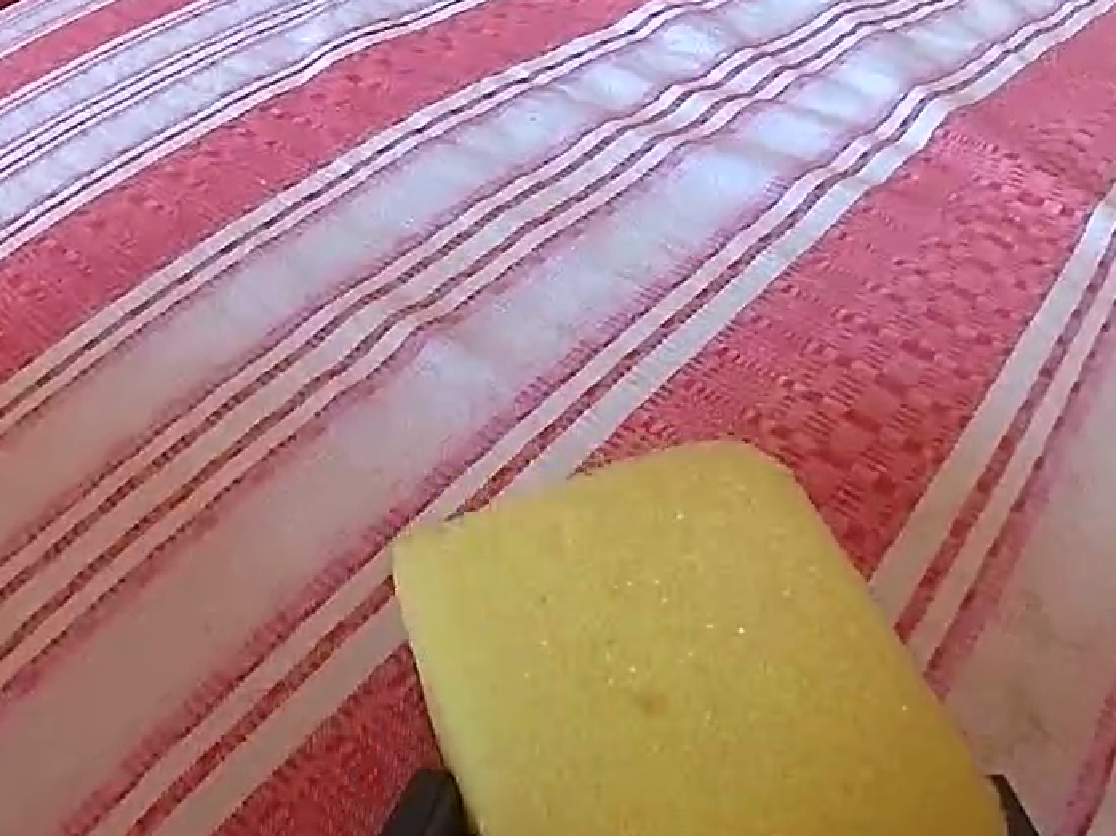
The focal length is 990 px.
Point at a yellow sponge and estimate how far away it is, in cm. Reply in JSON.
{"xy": [696, 750], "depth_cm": 9.8}
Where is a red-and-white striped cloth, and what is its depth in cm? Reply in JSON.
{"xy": [1016, 207], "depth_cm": 24.7}
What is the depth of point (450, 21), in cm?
30.0
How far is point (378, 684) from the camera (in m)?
0.138
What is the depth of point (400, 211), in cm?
21.7
